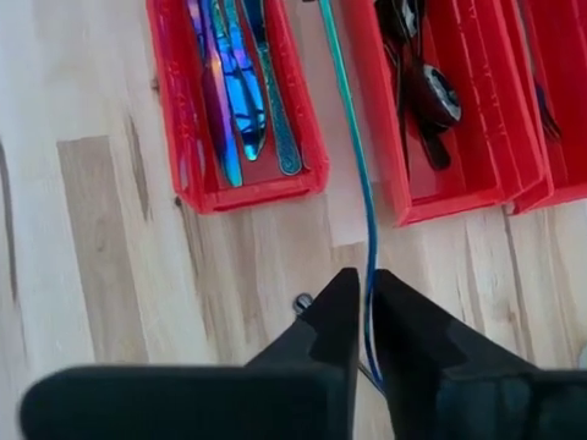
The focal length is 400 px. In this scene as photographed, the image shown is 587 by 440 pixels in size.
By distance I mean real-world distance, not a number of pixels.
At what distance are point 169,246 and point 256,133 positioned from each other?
0.13m

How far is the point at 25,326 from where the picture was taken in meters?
0.36

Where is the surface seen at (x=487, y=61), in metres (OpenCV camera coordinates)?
(0.149, -0.122, 0.292)

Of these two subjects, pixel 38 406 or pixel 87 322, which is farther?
pixel 87 322

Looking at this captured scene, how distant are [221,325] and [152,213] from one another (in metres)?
0.12

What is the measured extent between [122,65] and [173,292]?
208 millimetres

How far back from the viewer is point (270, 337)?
1.192ft

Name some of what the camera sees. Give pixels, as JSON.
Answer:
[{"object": "teal utensil", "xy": [366, 183]}]

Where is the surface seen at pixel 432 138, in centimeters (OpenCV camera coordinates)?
(12.9, -7.6, 35.9)

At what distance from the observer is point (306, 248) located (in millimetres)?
365

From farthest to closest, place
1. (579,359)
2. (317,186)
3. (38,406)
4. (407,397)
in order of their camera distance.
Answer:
1. (579,359)
2. (317,186)
3. (407,397)
4. (38,406)

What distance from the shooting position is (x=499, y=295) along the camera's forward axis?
1.190ft

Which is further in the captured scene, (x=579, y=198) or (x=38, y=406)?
(x=579, y=198)

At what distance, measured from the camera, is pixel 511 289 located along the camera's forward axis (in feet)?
1.19

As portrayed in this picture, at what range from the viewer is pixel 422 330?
0.07 meters

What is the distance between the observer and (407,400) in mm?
72

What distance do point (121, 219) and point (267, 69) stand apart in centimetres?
18.7

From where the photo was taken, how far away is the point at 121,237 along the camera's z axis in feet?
1.20
